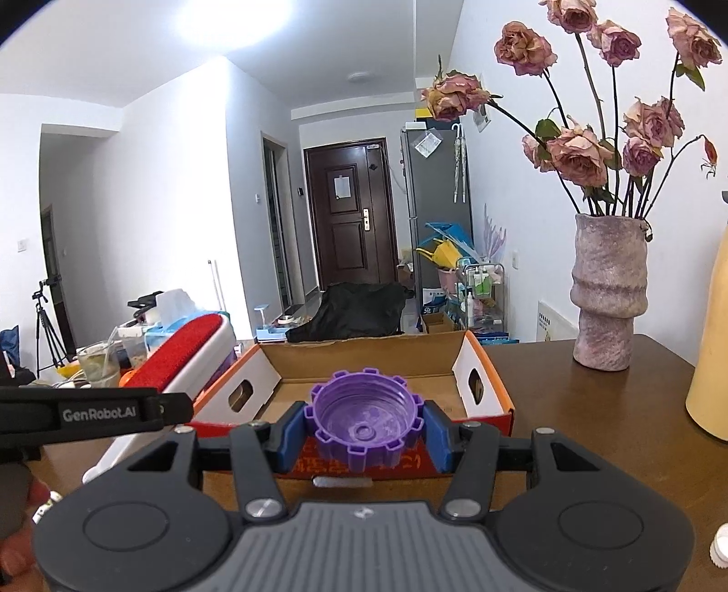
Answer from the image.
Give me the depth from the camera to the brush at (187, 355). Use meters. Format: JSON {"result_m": 0.20}
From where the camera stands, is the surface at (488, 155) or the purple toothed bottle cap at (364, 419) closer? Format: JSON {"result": "purple toothed bottle cap at (364, 419)"}
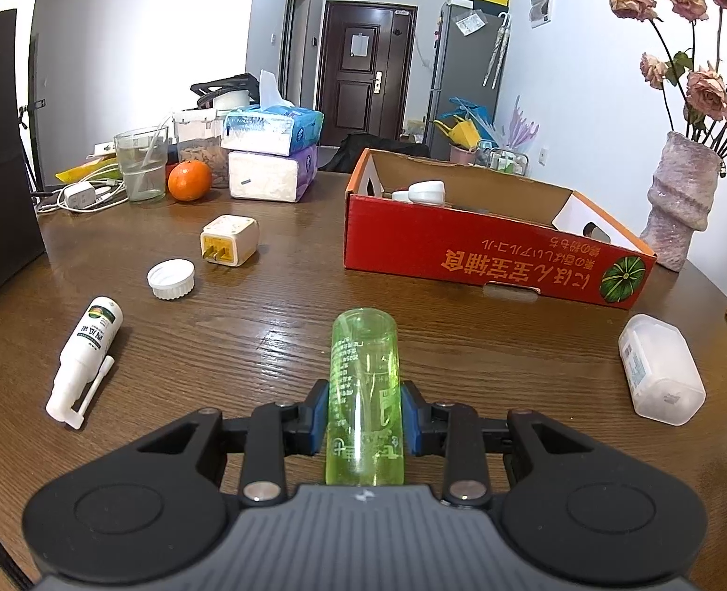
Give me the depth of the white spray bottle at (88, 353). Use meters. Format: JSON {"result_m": 0.16}
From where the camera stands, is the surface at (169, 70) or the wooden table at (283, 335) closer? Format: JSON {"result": "wooden table at (283, 335)"}
